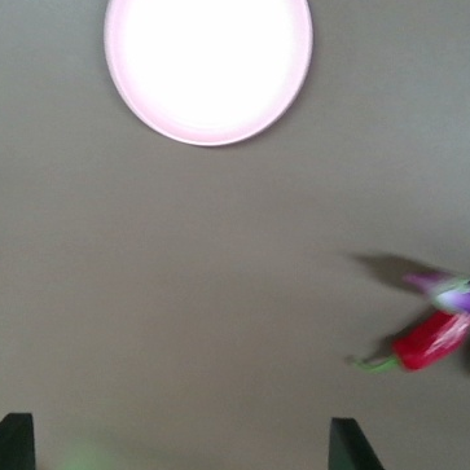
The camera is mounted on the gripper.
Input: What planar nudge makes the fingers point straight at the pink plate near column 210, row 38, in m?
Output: 0.006 metres to the right and 0.250 metres up
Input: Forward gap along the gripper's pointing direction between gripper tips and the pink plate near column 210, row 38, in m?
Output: 0.359 metres
